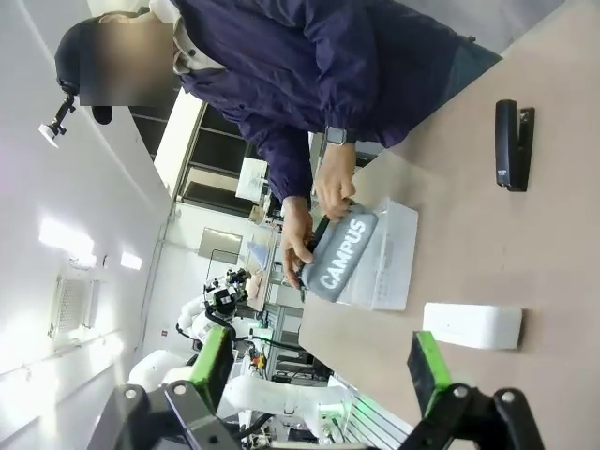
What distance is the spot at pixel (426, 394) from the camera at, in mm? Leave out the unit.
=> 103
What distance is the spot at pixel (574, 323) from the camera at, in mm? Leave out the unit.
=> 265
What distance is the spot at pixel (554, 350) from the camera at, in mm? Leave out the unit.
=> 286
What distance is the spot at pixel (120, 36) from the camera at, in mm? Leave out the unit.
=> 534
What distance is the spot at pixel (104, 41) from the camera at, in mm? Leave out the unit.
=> 525
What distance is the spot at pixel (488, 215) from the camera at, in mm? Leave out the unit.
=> 456
